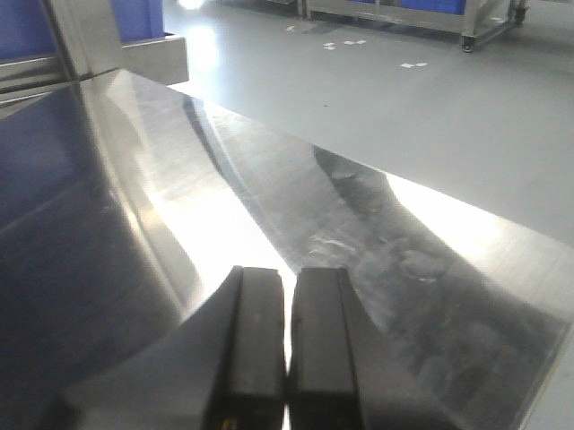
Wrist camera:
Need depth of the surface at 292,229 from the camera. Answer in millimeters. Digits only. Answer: 313
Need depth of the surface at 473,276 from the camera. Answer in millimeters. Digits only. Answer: 264
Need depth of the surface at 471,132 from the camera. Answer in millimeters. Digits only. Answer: 1953
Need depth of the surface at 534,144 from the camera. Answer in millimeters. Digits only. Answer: 1827
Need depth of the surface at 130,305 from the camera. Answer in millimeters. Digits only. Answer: 270
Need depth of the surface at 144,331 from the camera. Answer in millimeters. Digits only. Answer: 253
